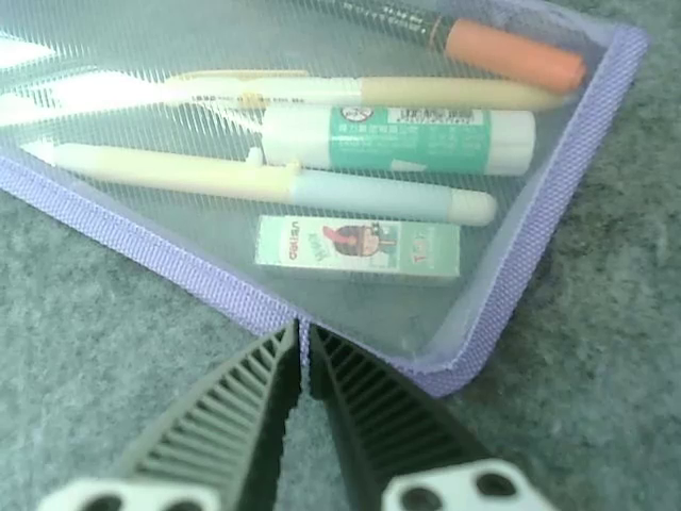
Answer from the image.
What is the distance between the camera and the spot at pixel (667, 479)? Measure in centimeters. Approx. 14.8 centimeters.
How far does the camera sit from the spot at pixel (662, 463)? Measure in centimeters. Approx. 14.9 centimeters.
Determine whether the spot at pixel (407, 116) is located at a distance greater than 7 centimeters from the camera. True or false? True.
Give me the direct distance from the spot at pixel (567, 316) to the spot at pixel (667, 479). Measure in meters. Approx. 0.057 meters.
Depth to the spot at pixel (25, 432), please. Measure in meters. Approx. 0.173 meters.
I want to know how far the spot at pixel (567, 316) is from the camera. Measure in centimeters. Approx. 15.8 centimeters.
